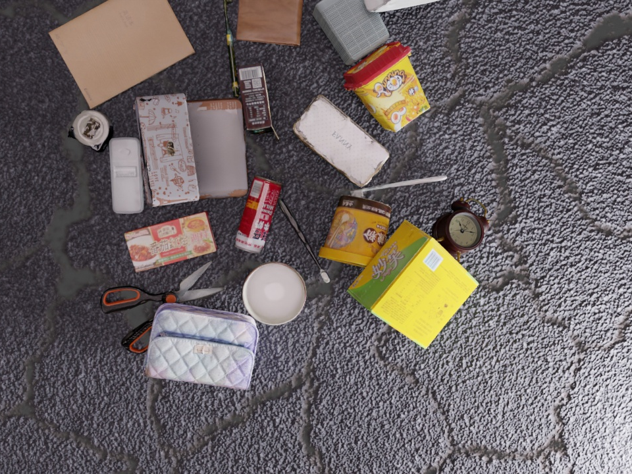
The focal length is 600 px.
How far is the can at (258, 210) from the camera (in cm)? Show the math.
Edge pixels: (269, 179), (246, 251)
Physical span parallel to the image plane ≈ 13.5 cm
Apparent span = √((269 − 246)² + (251 − 179)²) = 76 px
Distance = focal length × physical span / apparent span = 600 × 13.5 / 76 = 106.6 cm
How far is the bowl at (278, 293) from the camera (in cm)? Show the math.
Edge pixels: (241, 294), (306, 293)
Physical span parallel to the image plane ≈ 11.8 cm
Apparent span = √((306 − 241)² + (294 − 293)²) = 65 px
Distance = focal length × physical span / apparent span = 600 × 11.8 / 65 = 108.9 cm
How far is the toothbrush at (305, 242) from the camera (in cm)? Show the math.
Edge pixels: (279, 197), (328, 282)
Physical span parallel to the image plane ≈ 18.0 cm
Apparent span = √((328 − 279)² + (282 − 197)²) = 98 px
Distance = focal length × physical span / apparent span = 600 × 18.0 / 98 = 110.2 cm
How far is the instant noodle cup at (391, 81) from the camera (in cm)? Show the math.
Edge pixels: (368, 55), (414, 119)
Physical span parallel to the image plane ≈ 13.7 cm
Apparent span = √((414 − 368)² + (119 − 55)²) = 79 px
Distance = focal length × physical span / apparent span = 600 × 13.7 / 79 = 104.1 cm
